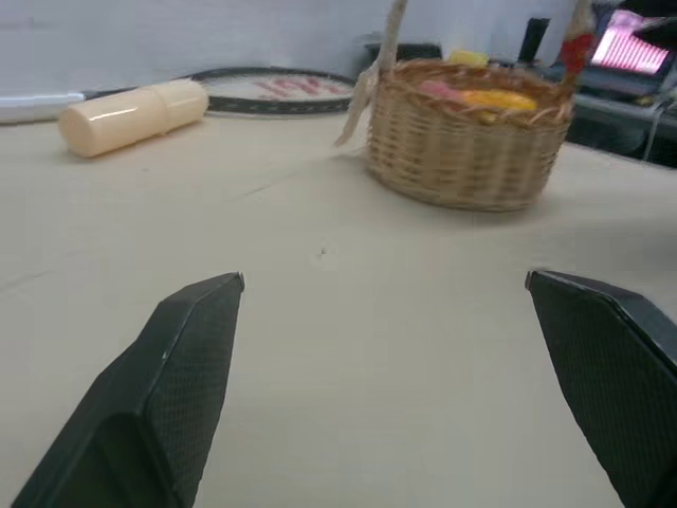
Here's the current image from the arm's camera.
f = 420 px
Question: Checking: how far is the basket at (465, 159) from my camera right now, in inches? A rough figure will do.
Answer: approx. 15 inches

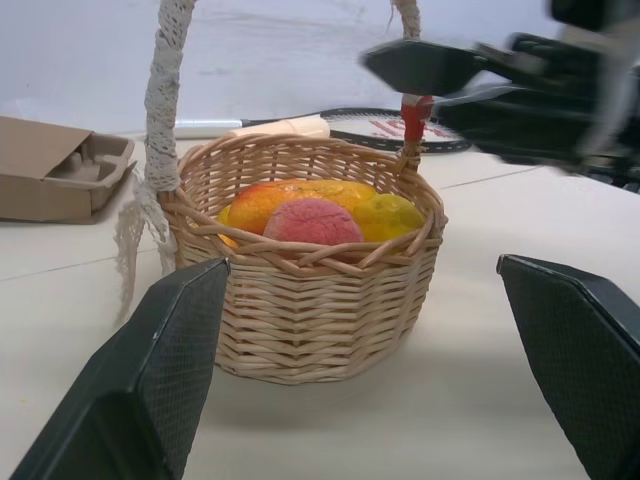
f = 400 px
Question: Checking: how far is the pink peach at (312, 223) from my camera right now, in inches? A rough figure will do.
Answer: approx. 9 inches

